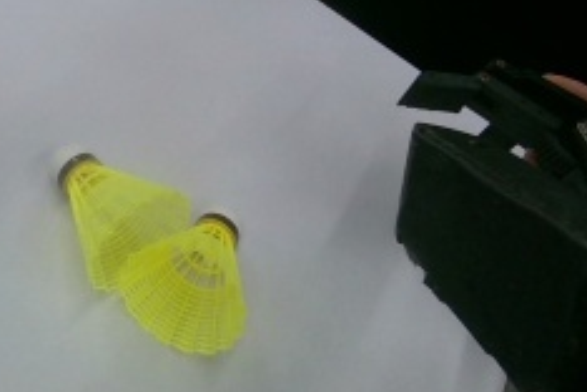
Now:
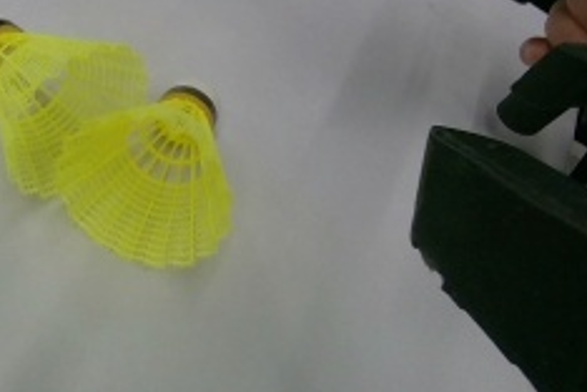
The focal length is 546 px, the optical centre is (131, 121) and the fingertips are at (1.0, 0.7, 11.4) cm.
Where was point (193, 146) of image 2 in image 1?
[219, 259]
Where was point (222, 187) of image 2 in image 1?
[239, 294]
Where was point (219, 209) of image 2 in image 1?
[236, 312]
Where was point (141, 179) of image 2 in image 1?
[179, 282]
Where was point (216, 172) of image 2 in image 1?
[236, 282]
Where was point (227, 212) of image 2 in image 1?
[242, 316]
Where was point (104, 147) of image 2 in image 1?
[154, 258]
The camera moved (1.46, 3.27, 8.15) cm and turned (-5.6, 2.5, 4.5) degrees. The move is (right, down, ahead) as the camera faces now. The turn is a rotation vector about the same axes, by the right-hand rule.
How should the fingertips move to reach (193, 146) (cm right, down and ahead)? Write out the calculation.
Match in image 1: (219, 259)
Lens distortion: small
Corrected for the turn = (219, 259) rotated by (5.6, -2.5, -4.5) degrees = (201, 197)
Disparity in y = 197 - 146 = 51 px
Pixels from centre = 197 - 121 = 76 px
Depth = (focal length * move down - pixels from centre * move ahead) / disparity = (546 * 3.27 - 76 * 8.15) / 51 = (1785.42 - 619.4) / 51 = 1166.02 / 51 = 22.9 cm
Right of the camera = (x - centre x) * depth / focal length = (193 - 131) * 22.9 / 546 = 2.6 cm
Down from the camera = (y - centre y) * depth / focal length = (146 - 121) * 22.9 / 546 = 1.0 cm
From the fingertips = (right, down, depth) - fingertips = (2.6, 1.0, 22.9) - (1.0, 0.7, 11.4) = (1.6, 0.3, 11.5) cm
Would closing now pinch that exact spot? no
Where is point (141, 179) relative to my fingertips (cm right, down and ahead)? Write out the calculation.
Match in image 1: (179, 282)
Lens distortion: small
Corrected for the turn = (179, 282) rotated by (5.6, -2.5, -4.5) degrees = (164, 222)
Disparity in y = 222 - 179 = 43 px
Pixels from centre = 222 - 121 = 101 px
Depth = (focal length * move down - pixels from centre * move ahead) / disparity = (546 * 3.27 - 101 * 8.15) / 43 = (1785.42 - 823.15) / 43 = 962.27 / 43 = 22.4 cm
Right of the camera = (x - centre x) * depth / focal length = (141 - 131) * 22.4 / 546 = 0.4 cm
Down from the camera = (y - centre y) * depth / focal length = (179 - 121) * 22.4 / 546 = 2.4 cm
From the fingertips = (right, down, depth) - fingertips = (0.4, 2.4, 22.4) - (1.0, 0.7, 11.4) = (-0.6, 1.7, 11.0) cm
Would closing now pinch that exact spot? no
